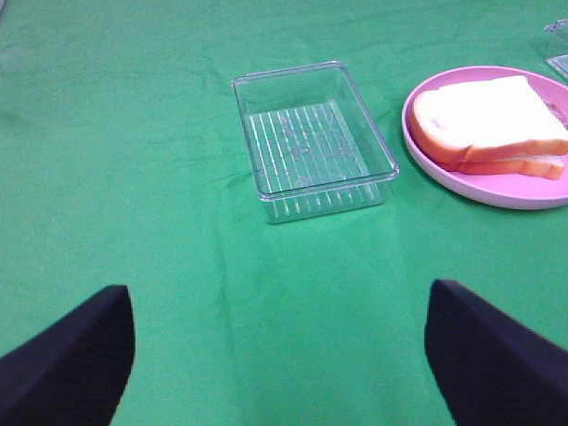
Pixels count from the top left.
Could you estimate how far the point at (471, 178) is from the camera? Approx. 47.4 cm
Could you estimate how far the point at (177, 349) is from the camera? Approx. 37.5 cm
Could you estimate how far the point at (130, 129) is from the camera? Approx. 54.7 cm
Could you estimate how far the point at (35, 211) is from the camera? Approx. 46.9 cm
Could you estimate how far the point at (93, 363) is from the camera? Approx. 9.7 cm
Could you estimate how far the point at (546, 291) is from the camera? Approx. 39.8 cm
